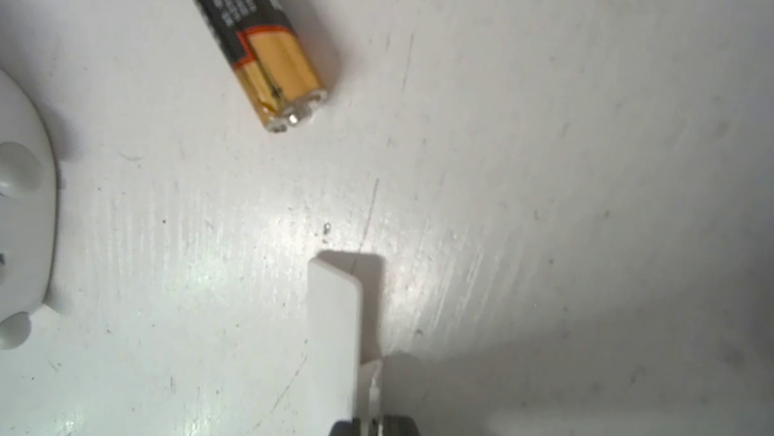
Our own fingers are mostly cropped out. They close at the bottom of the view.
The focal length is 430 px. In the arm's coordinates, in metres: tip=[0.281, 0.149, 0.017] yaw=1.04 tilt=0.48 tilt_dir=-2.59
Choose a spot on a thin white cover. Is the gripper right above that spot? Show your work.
Thin white cover: pixel (336, 312)
Going straight down, the gripper lands at: (352, 418)
Gap right in the image ≈ -0.004 m
Gap up in the image ≈ 0.023 m
Image right, in the arm's axes = (cos(yaw), sin(yaw)) = (cos(1.04), sin(1.04)) = (0.506, 0.862)
Image up, in the arm's axes = (-sin(yaw), cos(yaw)) = (-0.862, 0.506)
Move = gap right × image right + gap up × image up = -0.004 × (0.506, 0.862) + 0.023 × (-0.862, 0.506) = (-0.022, 0.008) m
Target = tip + move = (0.281, 0.149) + (-0.022, 0.008) = (0.259, 0.157) m
Distance to move = √((-0.022)² + 0.008²) = 0.023 m
Lined up (within 0.02 m)? 0.023 ≥ 0.02, so no
